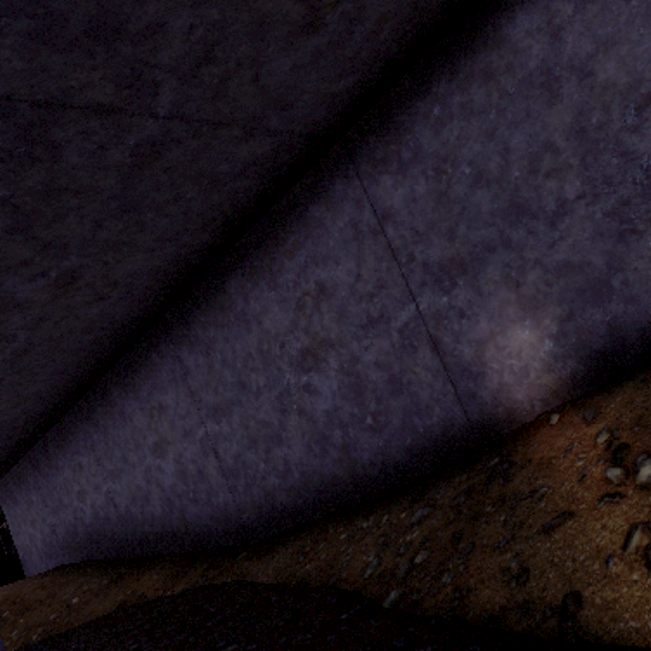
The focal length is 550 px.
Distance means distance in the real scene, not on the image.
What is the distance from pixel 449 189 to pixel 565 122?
969 mm

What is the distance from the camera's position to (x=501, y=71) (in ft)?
13.1

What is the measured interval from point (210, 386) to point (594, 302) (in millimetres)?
4986

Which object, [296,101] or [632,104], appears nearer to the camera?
[632,104]

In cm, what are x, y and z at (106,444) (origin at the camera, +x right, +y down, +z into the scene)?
(-390, 216, 1001)

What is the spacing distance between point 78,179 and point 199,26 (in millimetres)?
1517

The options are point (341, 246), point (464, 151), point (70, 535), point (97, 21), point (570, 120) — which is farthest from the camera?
point (70, 535)

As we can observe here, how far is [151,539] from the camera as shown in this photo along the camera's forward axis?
942 centimetres

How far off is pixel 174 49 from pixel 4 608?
10.7 metres

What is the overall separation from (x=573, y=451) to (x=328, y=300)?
2955 millimetres

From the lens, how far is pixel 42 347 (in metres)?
7.06

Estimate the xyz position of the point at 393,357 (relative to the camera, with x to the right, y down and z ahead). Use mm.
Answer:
(643, 311, 5064)

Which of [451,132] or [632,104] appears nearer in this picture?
[632,104]

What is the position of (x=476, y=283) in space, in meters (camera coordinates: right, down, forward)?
(1.21, -0.32, 4.36)

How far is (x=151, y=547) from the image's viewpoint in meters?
9.48

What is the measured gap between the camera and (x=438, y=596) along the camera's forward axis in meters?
3.02

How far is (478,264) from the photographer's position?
4.32 meters

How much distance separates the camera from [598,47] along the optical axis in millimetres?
3520

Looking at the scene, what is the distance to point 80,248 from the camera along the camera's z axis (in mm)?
5095

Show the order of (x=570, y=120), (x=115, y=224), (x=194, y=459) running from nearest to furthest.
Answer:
1. (x=570, y=120)
2. (x=115, y=224)
3. (x=194, y=459)

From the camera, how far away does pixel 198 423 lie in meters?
7.68

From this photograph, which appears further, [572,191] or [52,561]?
[52,561]

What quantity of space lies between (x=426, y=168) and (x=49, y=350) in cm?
540
